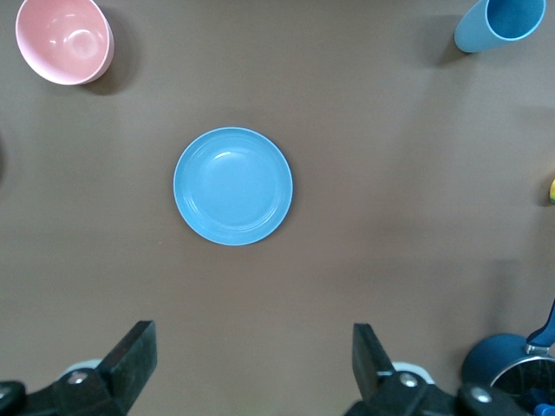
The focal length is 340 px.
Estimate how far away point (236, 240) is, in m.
0.581
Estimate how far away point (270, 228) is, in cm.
57.3
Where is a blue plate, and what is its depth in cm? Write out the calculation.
Position in the image: (231, 178)
Endpoints: (173, 186), (291, 186)
Apparent size = 291 − 173 = 118 px
Physical size ≈ 19.9 cm
Distance = focal length × physical size / apparent size = 340 × 19.9 / 118 = 57.3 cm
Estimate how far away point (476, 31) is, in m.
0.484
